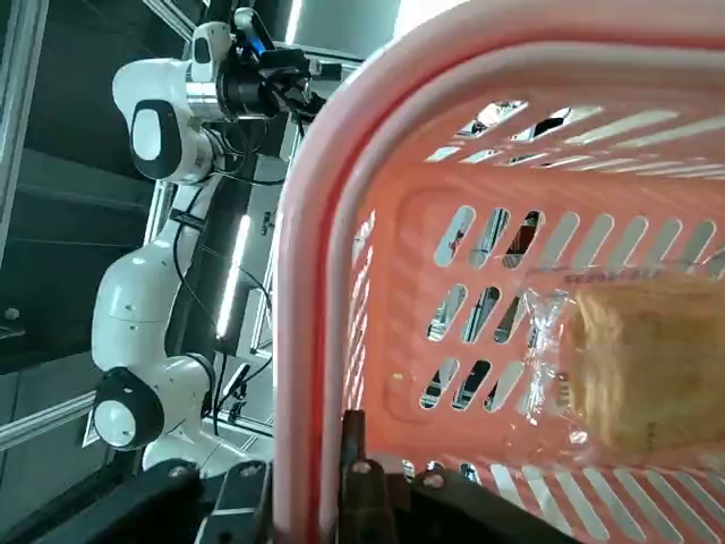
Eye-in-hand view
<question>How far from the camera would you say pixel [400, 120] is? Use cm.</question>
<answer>Estimated at 7.9 centimeters.</answer>
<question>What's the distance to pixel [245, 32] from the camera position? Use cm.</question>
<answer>It's 61.1 centimeters away.</answer>
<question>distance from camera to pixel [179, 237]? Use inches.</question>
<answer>The depth is 28.9 inches.</answer>
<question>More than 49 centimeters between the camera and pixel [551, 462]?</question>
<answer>Nope.</answer>
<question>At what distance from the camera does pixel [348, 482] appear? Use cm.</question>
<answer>10.3 centimeters from the camera.</answer>
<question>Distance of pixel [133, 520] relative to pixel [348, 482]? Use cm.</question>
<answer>Approximately 4.6 centimeters.</answer>
